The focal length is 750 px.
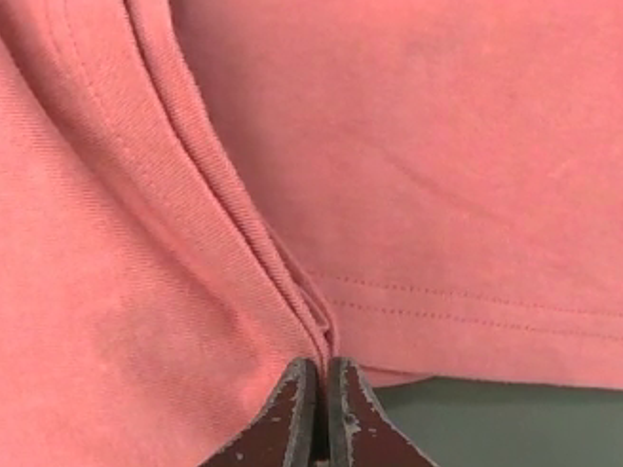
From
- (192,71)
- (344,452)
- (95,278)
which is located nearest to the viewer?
(344,452)

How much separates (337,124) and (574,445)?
11.0 cm

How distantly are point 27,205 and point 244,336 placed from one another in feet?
0.167

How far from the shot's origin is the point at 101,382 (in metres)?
0.151

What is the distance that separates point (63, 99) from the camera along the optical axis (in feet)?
0.518

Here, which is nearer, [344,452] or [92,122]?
[344,452]

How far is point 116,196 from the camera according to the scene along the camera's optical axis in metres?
0.157

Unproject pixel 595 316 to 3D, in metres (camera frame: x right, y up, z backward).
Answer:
(0.078, -0.023, -0.201)

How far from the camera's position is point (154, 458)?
5.96 inches

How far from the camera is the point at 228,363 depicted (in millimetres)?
157

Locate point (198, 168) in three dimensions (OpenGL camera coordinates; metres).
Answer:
(-0.023, 0.013, -0.153)

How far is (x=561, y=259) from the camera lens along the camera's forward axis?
0.201 m

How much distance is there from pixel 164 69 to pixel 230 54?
0.043 m

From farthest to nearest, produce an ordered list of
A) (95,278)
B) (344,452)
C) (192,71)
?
1. (192,71)
2. (95,278)
3. (344,452)

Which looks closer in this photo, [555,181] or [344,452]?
[344,452]

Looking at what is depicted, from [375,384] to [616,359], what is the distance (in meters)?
0.071

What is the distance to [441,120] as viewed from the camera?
20.4 cm

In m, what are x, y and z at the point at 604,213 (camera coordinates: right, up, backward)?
(0.082, 0.005, -0.205)

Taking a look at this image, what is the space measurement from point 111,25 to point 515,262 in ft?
0.381

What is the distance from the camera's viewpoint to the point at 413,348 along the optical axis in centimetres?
18.8

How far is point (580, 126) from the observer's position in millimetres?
209

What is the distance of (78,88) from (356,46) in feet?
0.261
